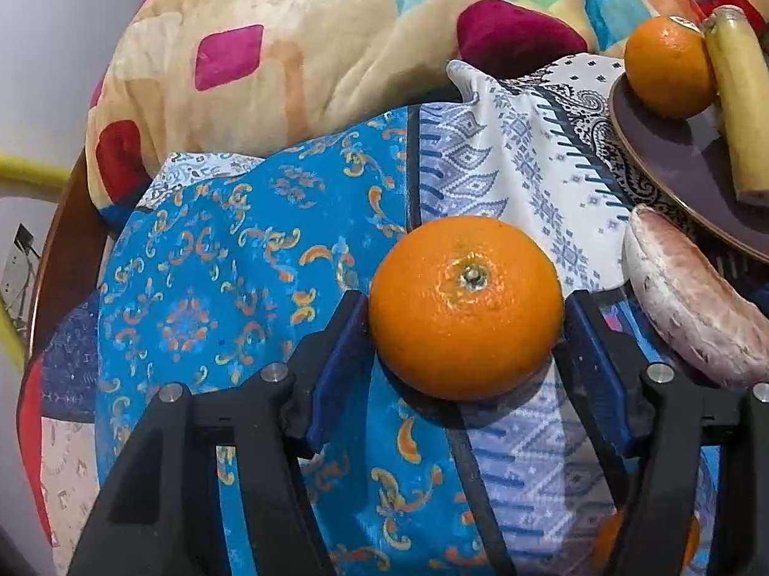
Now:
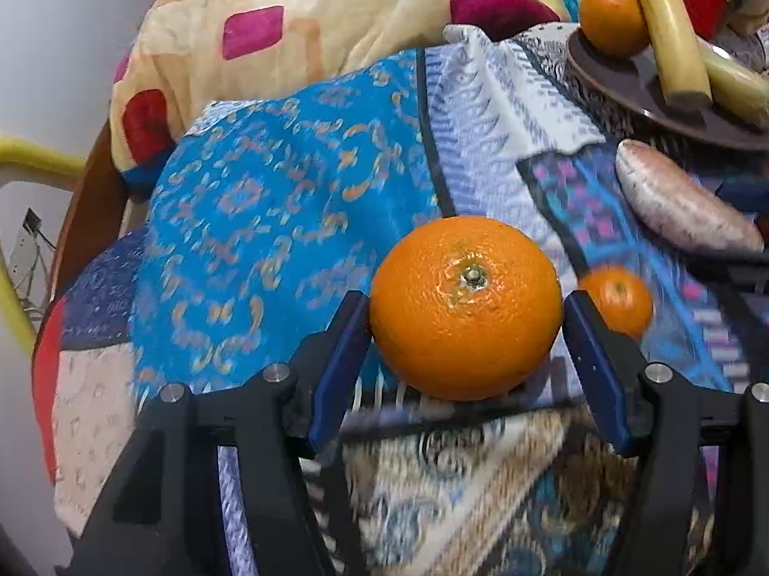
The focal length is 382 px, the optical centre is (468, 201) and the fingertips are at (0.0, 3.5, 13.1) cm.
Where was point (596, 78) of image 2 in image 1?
[648, 160]
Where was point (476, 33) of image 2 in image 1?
[488, 85]
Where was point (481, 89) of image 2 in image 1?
[495, 179]
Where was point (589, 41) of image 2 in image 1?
[639, 96]
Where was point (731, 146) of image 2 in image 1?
out of view
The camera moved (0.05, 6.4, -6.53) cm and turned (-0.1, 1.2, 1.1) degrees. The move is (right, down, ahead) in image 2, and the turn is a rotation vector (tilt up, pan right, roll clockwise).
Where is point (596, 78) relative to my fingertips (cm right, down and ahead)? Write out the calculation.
In image 1: (648, 160)
Lens distortion: too large to triangulate
Estimated depth ≈ 25.0 cm
Right of the camera ≈ 9.1 cm
Down from the camera ≈ -8.8 cm
Offset = (right, down, depth) − fingertips = (9.1, -8.8, 25.0) − (0.0, 3.5, 13.1) = (9.1, -12.3, 11.9) cm
Between the fingers? no
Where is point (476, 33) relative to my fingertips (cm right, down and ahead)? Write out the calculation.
In image 1: (488, 85)
Lens distortion: too large to triangulate
Estimated depth ≈ 28.0 cm
Right of the camera ≈ 0.6 cm
Down from the camera ≈ -13.3 cm
Offset = (right, down, depth) − fingertips = (0.6, -13.3, 28.0) − (0.0, 3.5, 13.1) = (0.6, -16.8, 14.9) cm
Between the fingers? no
